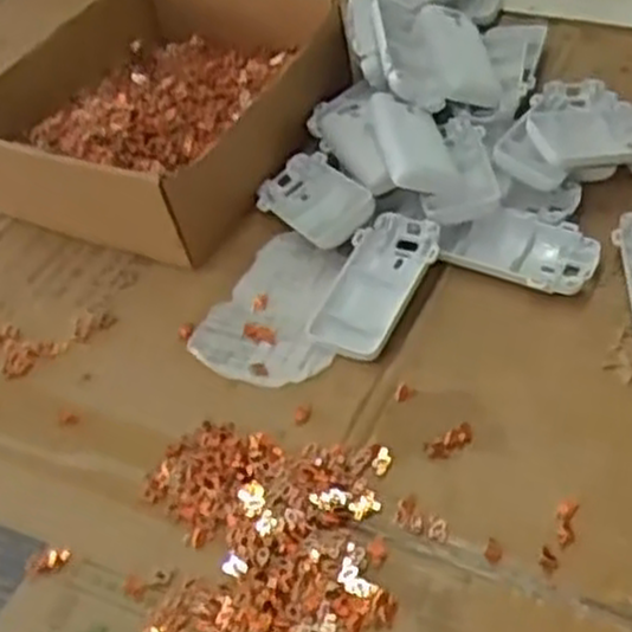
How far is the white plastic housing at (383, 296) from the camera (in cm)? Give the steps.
Edges: (415, 219), (335, 354)
Real size ≈ 9.0 cm
Size in pixels = √((415 − 335)² + (354 − 219)²) = 157 px
Focal length ≈ 930 px
Distance = focal length × real size ÷ size in pixels = 930 × 9.0 ÷ 157 = 53.3 cm
